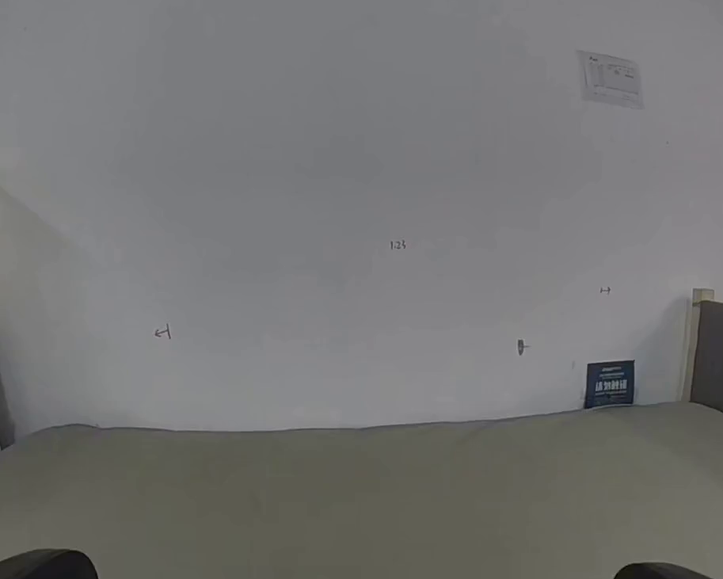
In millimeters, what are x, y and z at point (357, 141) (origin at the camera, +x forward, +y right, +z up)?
(1123, -9, 382)

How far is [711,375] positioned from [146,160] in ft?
5.541

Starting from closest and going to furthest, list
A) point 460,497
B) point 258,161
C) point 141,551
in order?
point 141,551
point 460,497
point 258,161

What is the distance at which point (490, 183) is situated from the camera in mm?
1145

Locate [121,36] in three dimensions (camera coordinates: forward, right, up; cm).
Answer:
(106.5, -68.0, 76.0)

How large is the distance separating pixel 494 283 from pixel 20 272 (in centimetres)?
138.0

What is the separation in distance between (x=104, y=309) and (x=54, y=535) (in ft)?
2.255

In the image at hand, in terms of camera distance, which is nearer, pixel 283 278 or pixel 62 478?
pixel 62 478

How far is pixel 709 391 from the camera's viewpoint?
102.5 centimetres

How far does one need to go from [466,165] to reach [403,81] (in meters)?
0.279

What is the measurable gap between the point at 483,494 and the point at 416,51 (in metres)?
1.081

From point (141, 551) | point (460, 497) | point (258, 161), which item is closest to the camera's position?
point (141, 551)

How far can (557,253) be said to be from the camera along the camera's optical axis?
45.98 inches

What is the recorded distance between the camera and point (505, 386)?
1188mm

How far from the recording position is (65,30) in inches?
41.34

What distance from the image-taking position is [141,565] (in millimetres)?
530

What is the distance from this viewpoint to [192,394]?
3.782 feet

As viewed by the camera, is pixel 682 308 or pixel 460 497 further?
pixel 682 308

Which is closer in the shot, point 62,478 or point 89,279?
point 62,478

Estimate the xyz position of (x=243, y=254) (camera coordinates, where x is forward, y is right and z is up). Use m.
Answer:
(1.133, -0.302, 0.094)

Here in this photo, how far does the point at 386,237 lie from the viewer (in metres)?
1.145

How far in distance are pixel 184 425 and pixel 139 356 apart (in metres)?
0.234

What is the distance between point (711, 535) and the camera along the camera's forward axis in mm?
500
